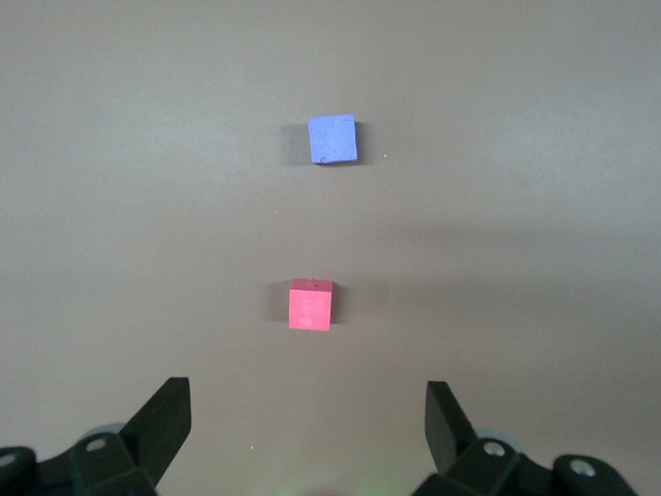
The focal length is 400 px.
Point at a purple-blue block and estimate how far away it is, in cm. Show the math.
Pixel: (332, 131)
Endpoints: (330, 115), (335, 163)
Apparent size = √((335 − 330)² + (163 − 115)²) = 48 px
True size ≈ 6.2 cm
Distance = focal length × true size / apparent size = 400 × 6.2 / 48 = 51.7 cm
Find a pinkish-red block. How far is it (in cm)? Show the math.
Pixel: (311, 295)
Endpoints: (308, 328), (312, 279)
Apparent size = √((312 − 308)² + (328 − 279)²) = 49 px
True size ≈ 7.6 cm
Distance = focal length × true size / apparent size = 400 × 7.6 / 49 = 62.0 cm
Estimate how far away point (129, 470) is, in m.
0.095
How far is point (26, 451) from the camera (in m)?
0.119
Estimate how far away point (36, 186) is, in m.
0.607
